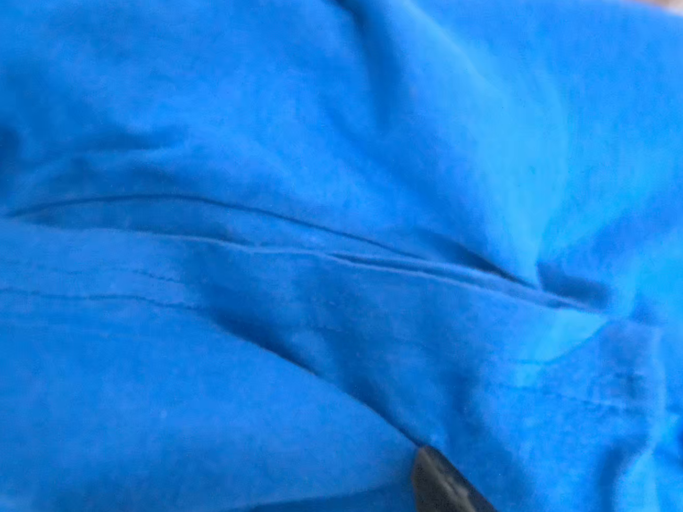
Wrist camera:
in the picture how much farther away the spot at (588, 133) is than the spot at (163, 53)
I need it in cm. Leave out the unit.
Answer: 2.4
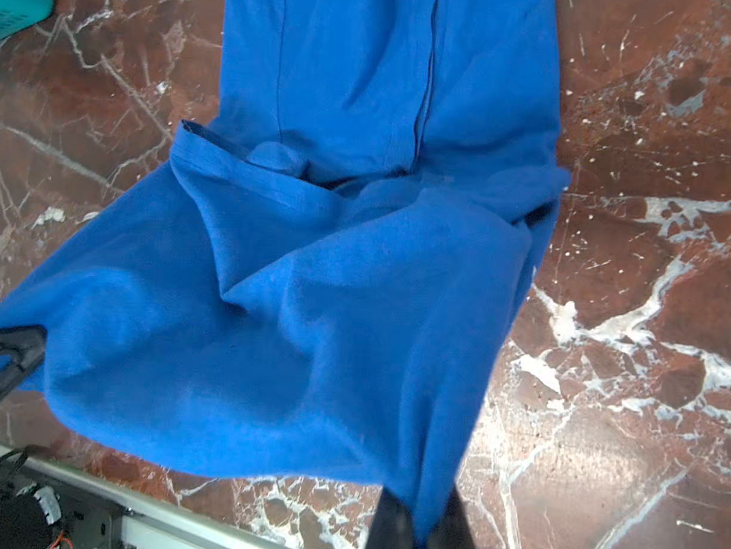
in the picture how much farther away the spot at (305, 35) is than the spot at (615, 352)
I need it in cm. Leave out the unit.
Answer: 7.3
